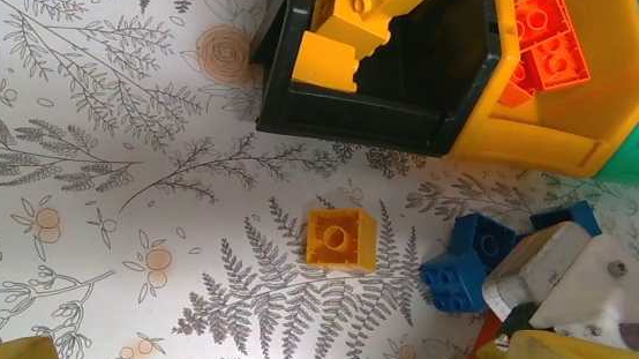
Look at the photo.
**Question:** Distance between end-effector fingertips and the lone yellow brick located at [340, 237]? Reply in plain English.
**Answer:** The gap between the jaw tips and the lone yellow brick located at [340, 237] is about 16.0 cm.

**Question:** Distance between end-effector fingertips and the black bin located at [374, 114]? Reply in plain English.
**Answer:** The gap between the jaw tips and the black bin located at [374, 114] is about 18.1 cm.

**Question:** Distance between end-effector fingertips and the orange bin located at [547, 137]? Reply in plain English.
**Answer:** The gap between the jaw tips and the orange bin located at [547, 137] is about 26.3 cm.

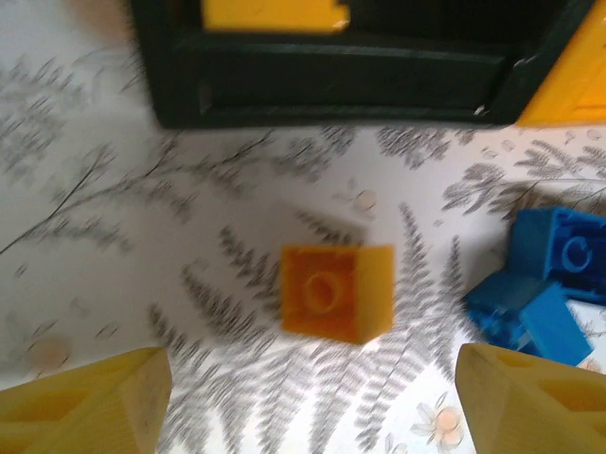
**Question:** Distance between end-effector fingertips and the yellow-orange lego? Reply in plain English.
**Answer:** The gap between the jaw tips and the yellow-orange lego is about 3.2 cm.

